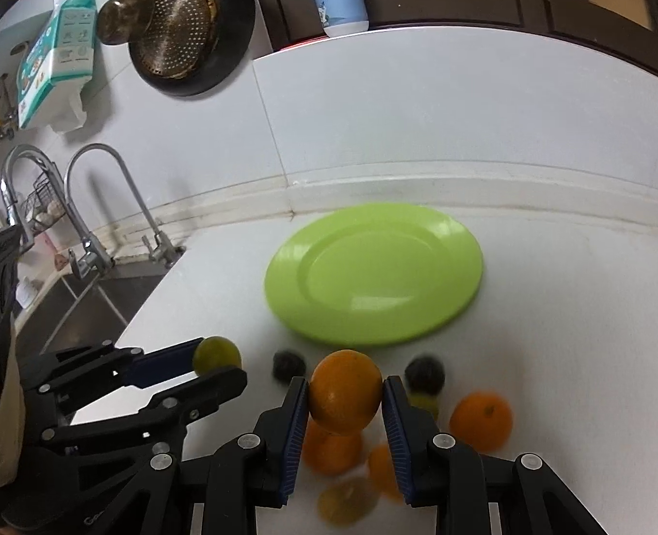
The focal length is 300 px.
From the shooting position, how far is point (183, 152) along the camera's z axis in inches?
16.97

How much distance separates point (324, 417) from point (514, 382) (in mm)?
152

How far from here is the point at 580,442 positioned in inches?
4.62

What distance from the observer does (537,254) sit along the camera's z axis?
26.4 centimetres

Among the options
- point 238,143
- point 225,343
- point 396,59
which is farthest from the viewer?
point 238,143

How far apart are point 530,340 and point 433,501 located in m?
0.190

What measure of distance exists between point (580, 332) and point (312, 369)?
22.9 centimetres

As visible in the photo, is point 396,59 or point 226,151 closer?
point 396,59

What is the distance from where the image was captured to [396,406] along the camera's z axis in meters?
0.087

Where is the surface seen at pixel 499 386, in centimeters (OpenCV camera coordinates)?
(11.9, 8.0, 17.1)

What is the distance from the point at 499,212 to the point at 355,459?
337mm

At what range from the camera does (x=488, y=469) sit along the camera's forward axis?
0.188 feet

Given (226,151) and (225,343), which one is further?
(226,151)

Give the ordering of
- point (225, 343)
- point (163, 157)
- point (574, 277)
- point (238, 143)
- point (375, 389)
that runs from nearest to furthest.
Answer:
point (375, 389), point (225, 343), point (574, 277), point (238, 143), point (163, 157)

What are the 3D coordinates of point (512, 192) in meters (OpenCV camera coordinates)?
(0.234, -0.105, 0.328)

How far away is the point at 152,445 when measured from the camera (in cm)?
8.1

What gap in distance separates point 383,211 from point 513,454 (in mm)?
291

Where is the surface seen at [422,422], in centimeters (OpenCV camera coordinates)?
(2.8, 4.6, 7.8)

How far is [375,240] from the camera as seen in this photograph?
33.2 cm

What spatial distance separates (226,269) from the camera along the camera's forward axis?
1.220ft

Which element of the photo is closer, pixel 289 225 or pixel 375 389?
pixel 375 389

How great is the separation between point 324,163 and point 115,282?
0.462 m

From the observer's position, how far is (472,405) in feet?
0.460
